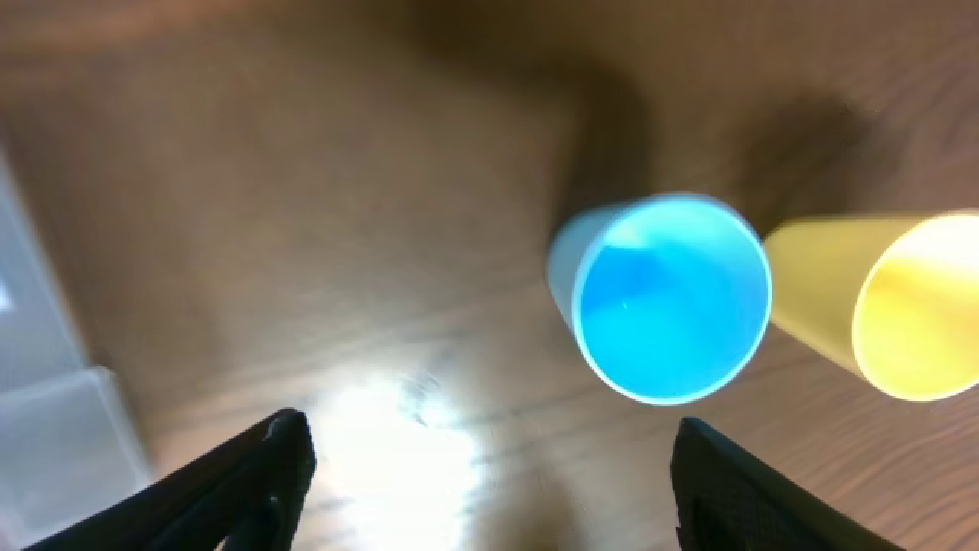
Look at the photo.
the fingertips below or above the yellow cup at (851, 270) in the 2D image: below
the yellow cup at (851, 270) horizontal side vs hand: right
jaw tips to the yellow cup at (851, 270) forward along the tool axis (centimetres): 11
